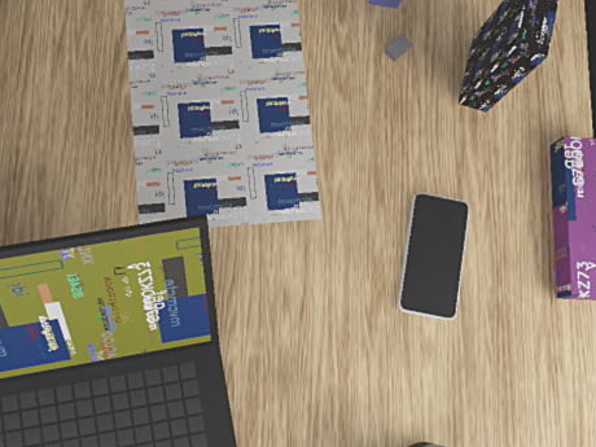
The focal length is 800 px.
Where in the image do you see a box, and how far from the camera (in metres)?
[581,219], 0.943 metres

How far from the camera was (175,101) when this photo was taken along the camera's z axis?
37.13 inches

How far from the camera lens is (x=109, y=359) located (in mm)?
857

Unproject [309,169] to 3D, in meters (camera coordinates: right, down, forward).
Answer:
(0.013, -0.064, 0.949)

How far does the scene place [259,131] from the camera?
950 mm

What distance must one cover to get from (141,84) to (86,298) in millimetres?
290

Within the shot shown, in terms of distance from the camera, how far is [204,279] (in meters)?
0.798

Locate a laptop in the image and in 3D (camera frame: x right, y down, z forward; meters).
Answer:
(65,377), at (-0.249, 0.165, 0.853)

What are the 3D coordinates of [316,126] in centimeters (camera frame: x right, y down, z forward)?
(2.2, -11.6, 96.1)

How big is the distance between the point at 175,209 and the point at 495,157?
0.391 m

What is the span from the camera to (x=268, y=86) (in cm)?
96.3

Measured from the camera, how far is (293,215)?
0.935m

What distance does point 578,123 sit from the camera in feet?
3.311

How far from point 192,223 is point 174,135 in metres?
0.227

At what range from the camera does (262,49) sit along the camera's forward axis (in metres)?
0.971
